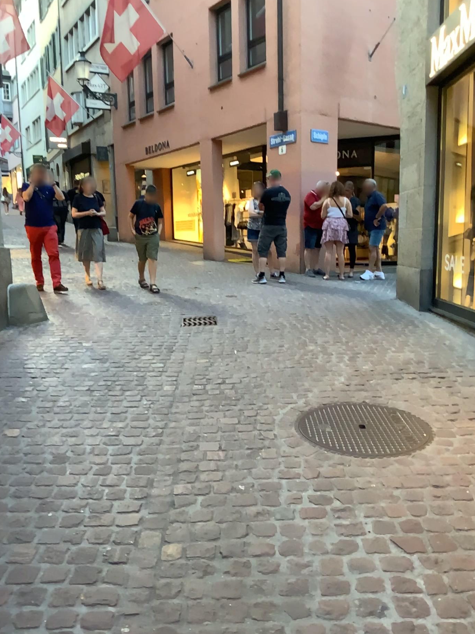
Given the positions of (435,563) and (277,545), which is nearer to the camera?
(435,563)

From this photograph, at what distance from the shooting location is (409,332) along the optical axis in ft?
16.0

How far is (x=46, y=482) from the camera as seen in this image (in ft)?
8.01

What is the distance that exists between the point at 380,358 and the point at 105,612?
2.95 meters

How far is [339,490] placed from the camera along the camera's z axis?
7.60 ft

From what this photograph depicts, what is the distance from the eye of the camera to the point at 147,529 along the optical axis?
6.87 feet

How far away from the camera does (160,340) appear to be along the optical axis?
4802 millimetres

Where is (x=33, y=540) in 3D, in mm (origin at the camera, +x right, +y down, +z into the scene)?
(-755, 825, 2038)

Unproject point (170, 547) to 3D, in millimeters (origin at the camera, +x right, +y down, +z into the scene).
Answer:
(-240, 828, 1980)

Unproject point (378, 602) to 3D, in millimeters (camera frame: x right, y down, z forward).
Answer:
(428, 869, 1684)

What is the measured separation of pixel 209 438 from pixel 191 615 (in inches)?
49.1

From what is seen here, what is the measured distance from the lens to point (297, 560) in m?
1.88

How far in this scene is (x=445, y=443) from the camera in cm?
271

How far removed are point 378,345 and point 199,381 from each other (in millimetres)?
1608

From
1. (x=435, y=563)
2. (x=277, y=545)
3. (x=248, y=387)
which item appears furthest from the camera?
(x=248, y=387)

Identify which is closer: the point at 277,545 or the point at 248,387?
the point at 277,545

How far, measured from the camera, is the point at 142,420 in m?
3.12

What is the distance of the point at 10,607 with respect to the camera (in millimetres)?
1710

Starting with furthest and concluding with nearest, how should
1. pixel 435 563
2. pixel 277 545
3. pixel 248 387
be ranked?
1. pixel 248 387
2. pixel 277 545
3. pixel 435 563

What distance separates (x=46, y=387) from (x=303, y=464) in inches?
76.3

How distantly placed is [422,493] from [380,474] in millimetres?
211

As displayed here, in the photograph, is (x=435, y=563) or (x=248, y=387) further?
(x=248, y=387)

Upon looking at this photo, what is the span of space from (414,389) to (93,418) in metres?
1.98
